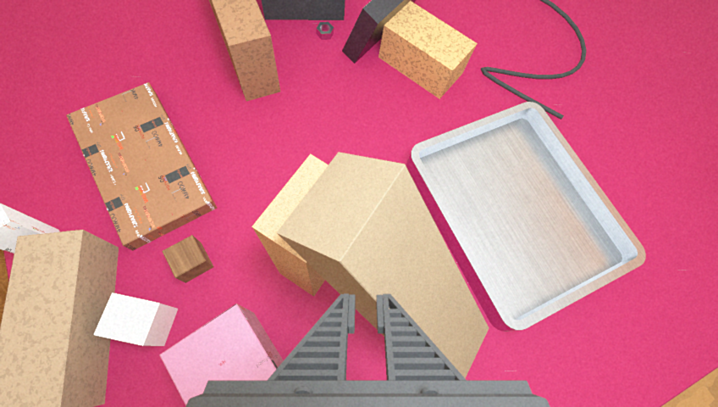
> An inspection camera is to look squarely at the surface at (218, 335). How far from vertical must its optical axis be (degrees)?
Around 0°
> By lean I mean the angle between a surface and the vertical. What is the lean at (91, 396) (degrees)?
Around 0°
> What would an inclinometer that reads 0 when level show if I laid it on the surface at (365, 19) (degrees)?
Around 89°
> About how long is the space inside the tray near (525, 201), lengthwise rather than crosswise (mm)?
Around 190mm
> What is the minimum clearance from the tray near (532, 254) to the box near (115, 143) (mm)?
Around 206mm
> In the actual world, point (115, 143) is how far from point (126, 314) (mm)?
Around 179mm
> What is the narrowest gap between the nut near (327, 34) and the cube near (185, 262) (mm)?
Around 289mm
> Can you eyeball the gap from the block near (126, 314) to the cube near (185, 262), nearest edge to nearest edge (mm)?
Around 24mm
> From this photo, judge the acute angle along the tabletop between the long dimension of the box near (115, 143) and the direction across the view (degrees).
Around 58°
